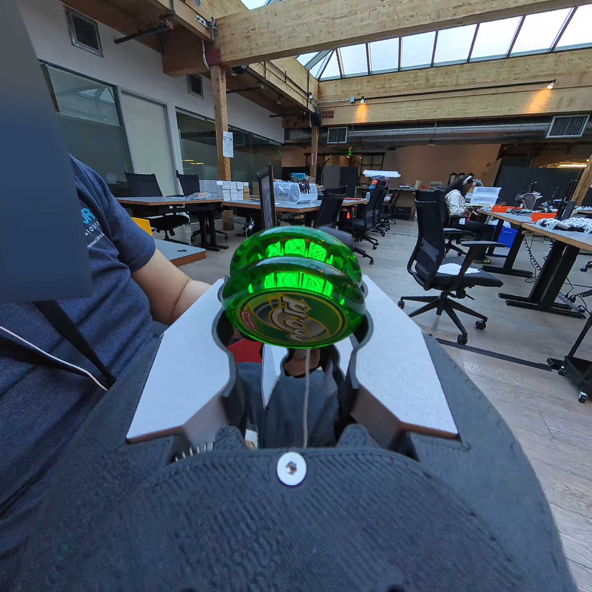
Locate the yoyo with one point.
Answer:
[294,288]

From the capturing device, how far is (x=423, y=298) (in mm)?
2075

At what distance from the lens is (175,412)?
0.07 metres

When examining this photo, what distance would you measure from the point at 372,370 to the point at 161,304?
450 mm

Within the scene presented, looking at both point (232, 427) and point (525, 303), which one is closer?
point (232, 427)

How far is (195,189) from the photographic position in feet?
14.39

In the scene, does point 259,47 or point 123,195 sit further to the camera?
point 123,195

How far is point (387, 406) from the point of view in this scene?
0.07 metres

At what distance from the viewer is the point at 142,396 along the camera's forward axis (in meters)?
0.07

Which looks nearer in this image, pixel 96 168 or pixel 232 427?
pixel 232 427

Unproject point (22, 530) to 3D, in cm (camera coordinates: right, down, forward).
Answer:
(-22.1, 19.0, 20.0)

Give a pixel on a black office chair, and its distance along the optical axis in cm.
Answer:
(441, 259), 162.9 cm

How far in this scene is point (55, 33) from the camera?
343.2 centimetres

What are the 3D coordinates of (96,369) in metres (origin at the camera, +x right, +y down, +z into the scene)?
(-0.211, 0.078, 0.264)

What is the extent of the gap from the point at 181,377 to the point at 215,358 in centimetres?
1.1

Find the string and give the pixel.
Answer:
(306, 400)

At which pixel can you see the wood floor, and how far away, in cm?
(519,384), 141.0 cm

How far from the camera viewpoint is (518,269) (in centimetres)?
356.1

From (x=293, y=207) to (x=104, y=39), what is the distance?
4.95 meters

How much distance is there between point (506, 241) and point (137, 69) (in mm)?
7522

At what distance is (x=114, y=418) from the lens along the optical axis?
6.3cm
